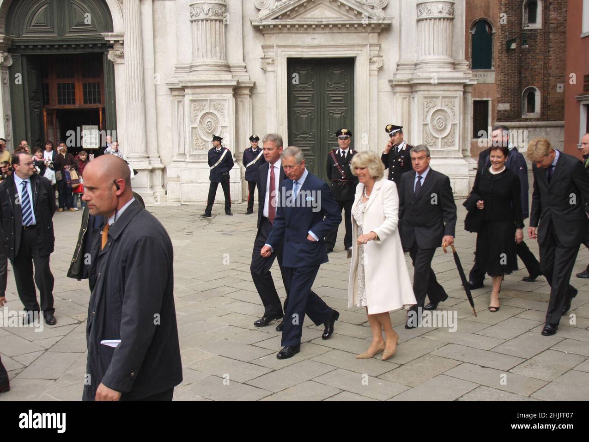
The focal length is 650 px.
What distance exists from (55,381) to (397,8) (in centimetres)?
1434

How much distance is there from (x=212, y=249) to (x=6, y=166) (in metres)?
4.72

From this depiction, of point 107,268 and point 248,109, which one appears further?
point 248,109

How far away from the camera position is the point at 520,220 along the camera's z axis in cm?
721

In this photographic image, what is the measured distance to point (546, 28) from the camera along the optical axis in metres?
35.0

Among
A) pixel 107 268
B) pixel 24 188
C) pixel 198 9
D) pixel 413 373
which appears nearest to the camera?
pixel 107 268

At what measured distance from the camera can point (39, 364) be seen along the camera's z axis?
5.88m

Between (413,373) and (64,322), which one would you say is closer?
(413,373)

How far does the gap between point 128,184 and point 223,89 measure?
535 inches

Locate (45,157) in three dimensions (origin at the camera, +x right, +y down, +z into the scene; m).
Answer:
(-6.15, -1.57, 16.11)

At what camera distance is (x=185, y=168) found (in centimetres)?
1644

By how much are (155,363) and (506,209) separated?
16.8 ft

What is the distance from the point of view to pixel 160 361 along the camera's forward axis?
314 centimetres

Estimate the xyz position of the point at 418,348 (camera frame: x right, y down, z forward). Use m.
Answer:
(1.15, 1.18, 6.03)

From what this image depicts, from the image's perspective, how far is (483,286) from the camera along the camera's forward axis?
8.38 m

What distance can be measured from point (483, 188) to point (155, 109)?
38.6 ft

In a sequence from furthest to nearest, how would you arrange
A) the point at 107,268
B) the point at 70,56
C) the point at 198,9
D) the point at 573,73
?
the point at 573,73
the point at 70,56
the point at 198,9
the point at 107,268

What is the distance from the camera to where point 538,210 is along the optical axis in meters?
6.81

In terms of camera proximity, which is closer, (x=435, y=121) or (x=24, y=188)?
(x=24, y=188)

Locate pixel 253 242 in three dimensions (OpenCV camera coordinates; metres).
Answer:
(-0.74, 0.40, 11.80)

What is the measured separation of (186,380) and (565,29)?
35.4 metres

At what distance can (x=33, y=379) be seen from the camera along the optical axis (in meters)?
5.52

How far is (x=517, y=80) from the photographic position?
116ft
